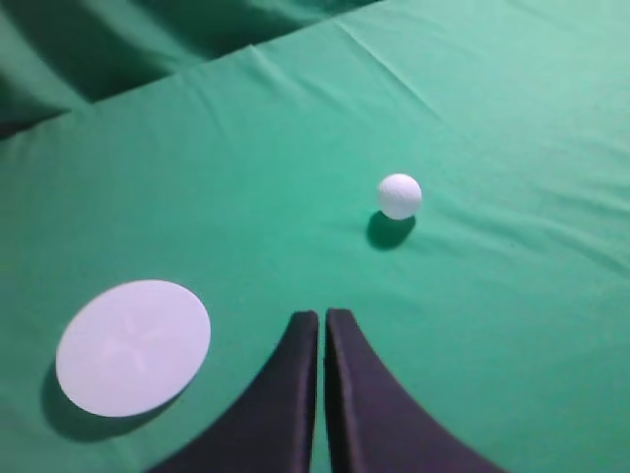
How far into the scene is the golf ball at pixel (401, 195), counting from the camera?
[a] 90.6 cm
[b] 41.7 cm
[c] 19.2 cm
[d] 8.9 cm

b

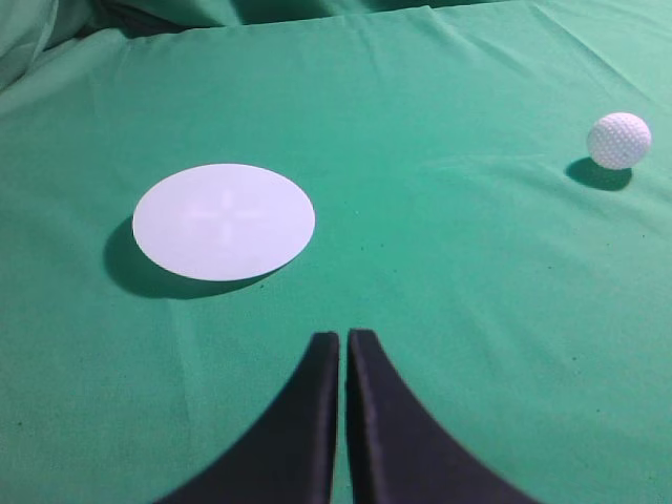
How far into the scene is the spot at (285, 305), counting from the camera?
[a] 50.7 cm
[b] 10.1 cm
[c] 29.6 cm
[d] 17.3 cm

c

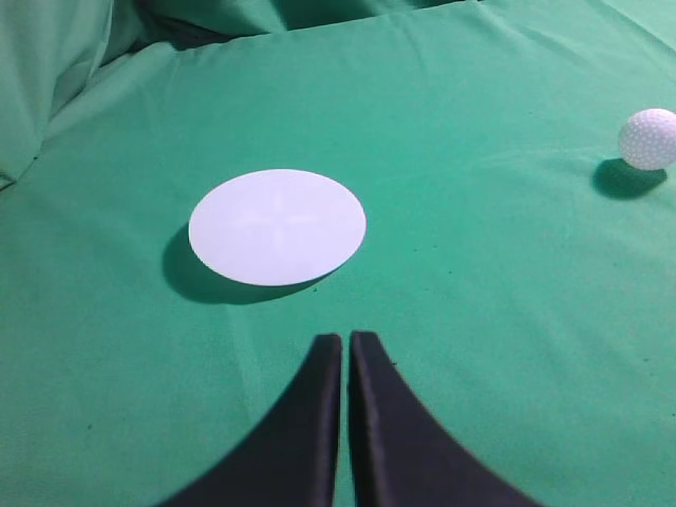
How far into the scene is the spot at (568, 269), counting from the camera?
[a] 60.3 cm
[b] 122.8 cm
[c] 29.6 cm

c

